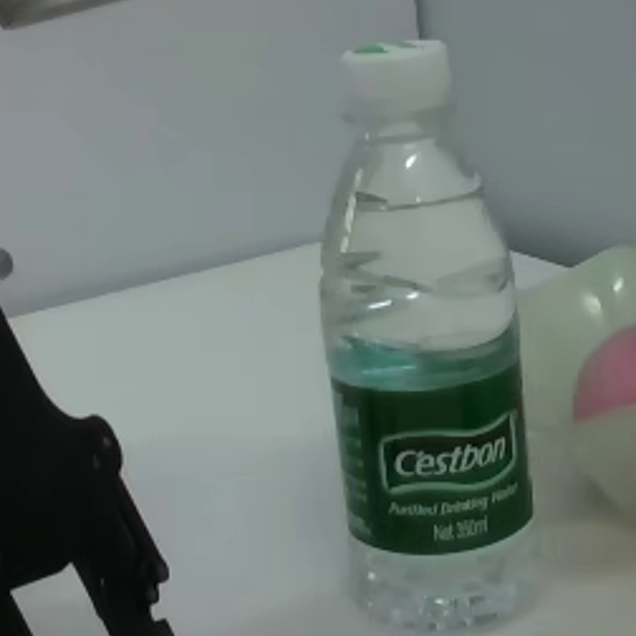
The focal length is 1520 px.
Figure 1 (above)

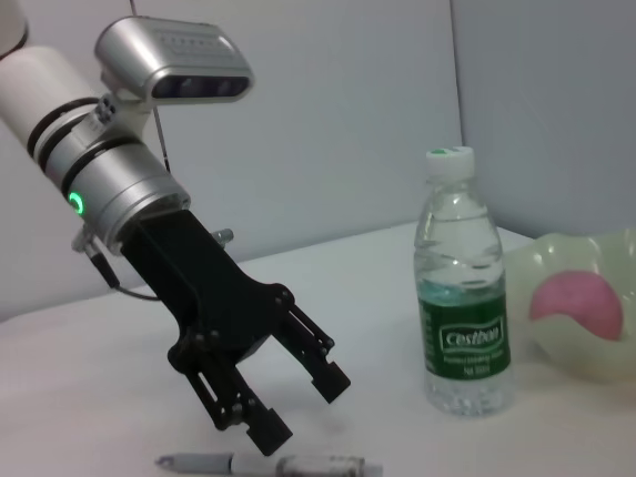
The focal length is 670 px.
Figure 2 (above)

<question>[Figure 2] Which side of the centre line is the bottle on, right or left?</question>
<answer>right</answer>
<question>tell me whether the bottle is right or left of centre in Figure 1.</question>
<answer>right</answer>
